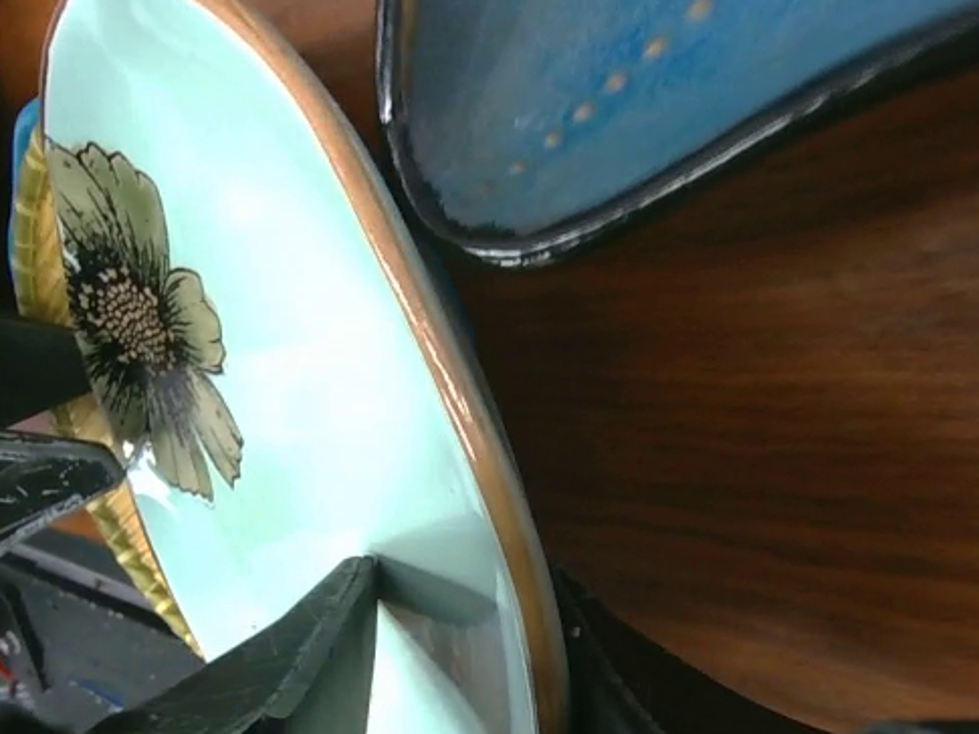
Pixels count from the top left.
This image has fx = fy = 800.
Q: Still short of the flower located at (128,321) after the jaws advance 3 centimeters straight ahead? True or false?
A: True
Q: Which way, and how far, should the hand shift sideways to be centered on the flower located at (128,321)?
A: 8.6 centimeters to the left
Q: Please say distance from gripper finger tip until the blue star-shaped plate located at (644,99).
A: 9.0 centimeters
